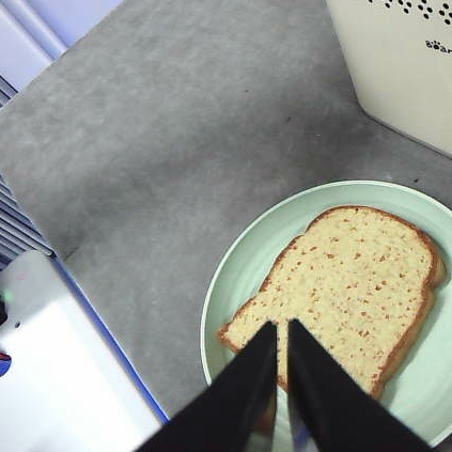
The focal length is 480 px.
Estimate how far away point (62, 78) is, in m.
0.65
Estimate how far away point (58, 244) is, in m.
0.49
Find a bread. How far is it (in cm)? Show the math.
Location: (358, 278)
Opposite edges: (279, 255), (407, 350)
Span in the image = √((407 - 279)² + (350 - 255)²) = 159 px
Actual span ≈ 11.0 cm
Distance from the camera = focal length × actual span / span in the image = 480 × 11.0 / 159 = 33.2 cm
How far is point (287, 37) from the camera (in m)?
0.52
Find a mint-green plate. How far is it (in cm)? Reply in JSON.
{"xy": [436, 388], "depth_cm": 29.0}
